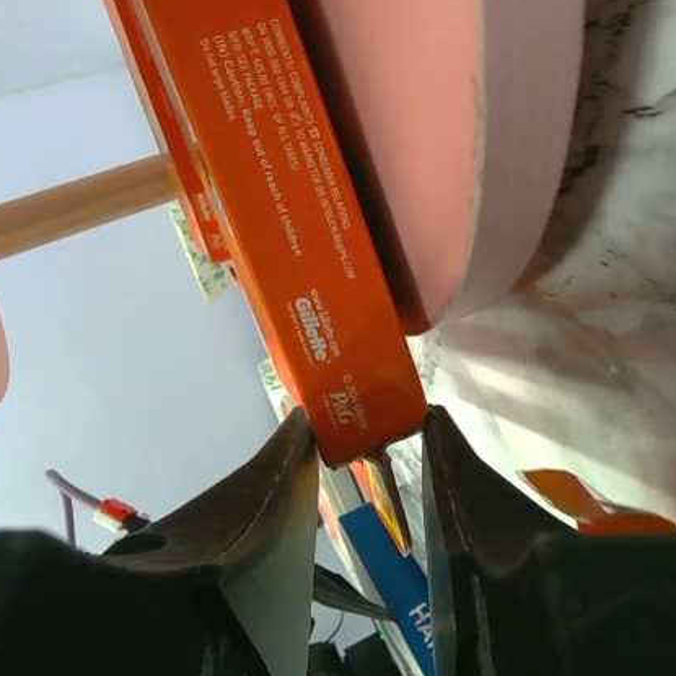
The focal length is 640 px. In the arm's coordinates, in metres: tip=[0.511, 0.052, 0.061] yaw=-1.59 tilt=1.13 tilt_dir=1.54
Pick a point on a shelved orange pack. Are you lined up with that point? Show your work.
Shelved orange pack: pixel (206, 0)
Where the gripper would land if lowered vertically: (532, 354)
Error right in the image ≈ -0.042 m
Error up in the image ≈ 0.080 m
Image right, in the arm's axes = (cos(yaw), sin(yaw)) = (cos(-1.59), sin(-1.59)) = (-0.019, -1.000)
Image up, in the arm's axes = (-sin(yaw), cos(yaw)) = (1.000, -0.019)
Move = error right × image right + error up × image up = -0.042 × (-0.019, -1.000) + 0.080 × (1.000, -0.019) = (0.081, 0.040) m
Goal = tip + move = (0.511, 0.052) + (0.081, 0.040) = (0.592, 0.092) m
Length of the move = √(0.081² + 0.040²) = 0.090 m
Lined up (within 0.02 m)? 0.090 ≥ 0.02, so no
